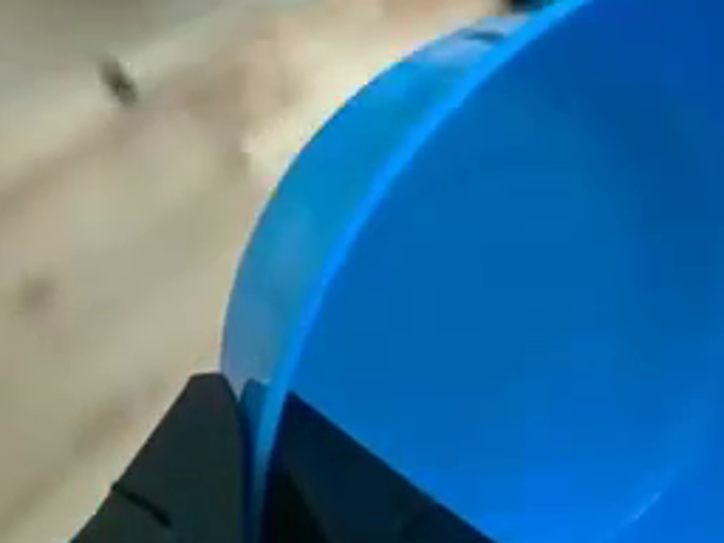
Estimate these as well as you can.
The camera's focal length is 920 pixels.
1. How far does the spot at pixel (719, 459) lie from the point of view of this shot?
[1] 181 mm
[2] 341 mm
[1] 181 mm
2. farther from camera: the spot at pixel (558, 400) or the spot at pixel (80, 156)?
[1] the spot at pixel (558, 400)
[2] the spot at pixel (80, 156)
[2] the spot at pixel (80, 156)
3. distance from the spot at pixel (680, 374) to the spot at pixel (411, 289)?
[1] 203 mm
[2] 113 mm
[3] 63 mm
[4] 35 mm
[3] 63 mm
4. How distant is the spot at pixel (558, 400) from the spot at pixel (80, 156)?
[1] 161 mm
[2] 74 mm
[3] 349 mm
[3] 349 mm
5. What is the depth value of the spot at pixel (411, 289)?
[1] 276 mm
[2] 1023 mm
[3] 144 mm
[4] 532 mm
[3] 144 mm
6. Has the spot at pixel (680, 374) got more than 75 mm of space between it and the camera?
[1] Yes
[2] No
[1] Yes
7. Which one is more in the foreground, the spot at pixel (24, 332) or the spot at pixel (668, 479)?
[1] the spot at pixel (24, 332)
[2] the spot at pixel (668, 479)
[2] the spot at pixel (668, 479)
